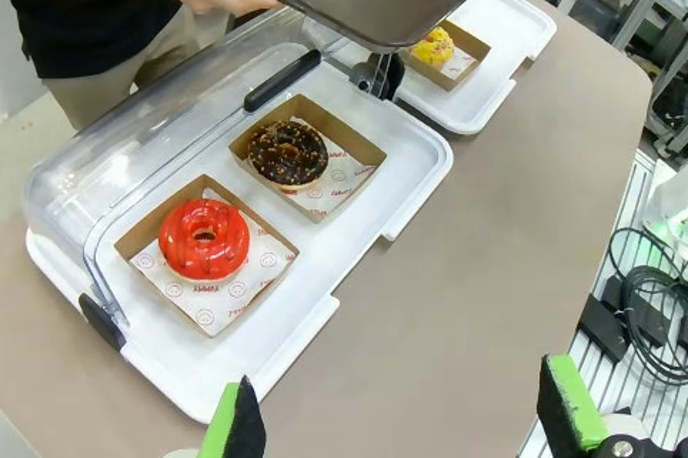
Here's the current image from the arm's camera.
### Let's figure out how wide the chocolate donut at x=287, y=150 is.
About 9.2 cm.

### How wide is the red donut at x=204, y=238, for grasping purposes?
About 9.1 cm.

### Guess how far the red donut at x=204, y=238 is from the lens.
About 51.2 cm.

